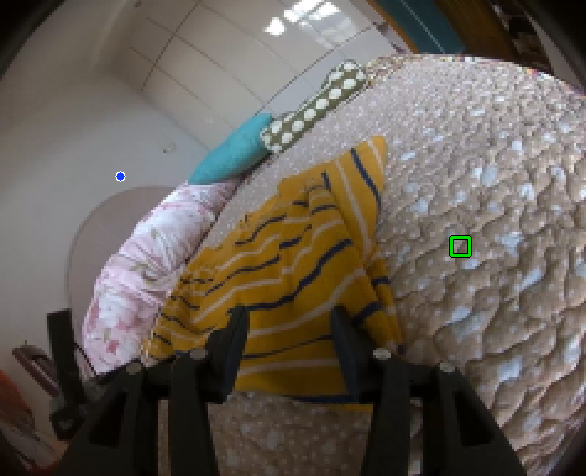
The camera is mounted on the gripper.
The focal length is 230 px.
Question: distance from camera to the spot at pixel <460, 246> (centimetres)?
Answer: It's 9.8 cm away.

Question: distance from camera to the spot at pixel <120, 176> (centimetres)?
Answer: It's 141.5 cm away.

